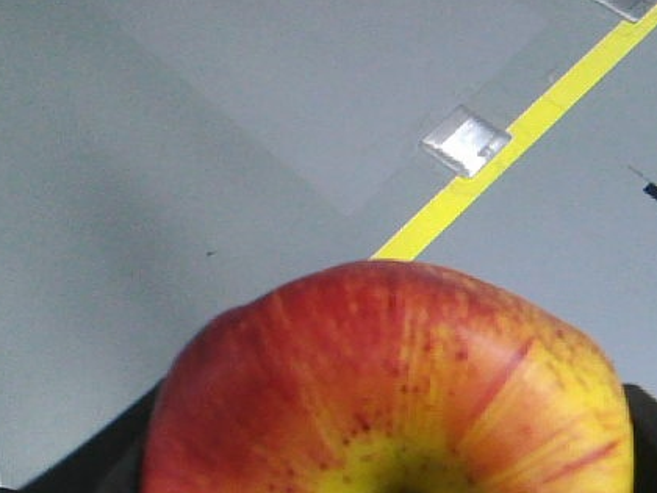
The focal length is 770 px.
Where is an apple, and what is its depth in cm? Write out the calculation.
Pixel: (390, 457)
Endpoints: (144, 453), (632, 453)
Apparent size = 632 - 144 = 488 px
True size ≈ 6.2 cm
Depth = focal length * true size / apparent size = 770 * 6.2 / 488 = 9.8 cm
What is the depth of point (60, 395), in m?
1.228
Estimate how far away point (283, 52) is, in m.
1.522
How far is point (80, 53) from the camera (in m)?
1.580
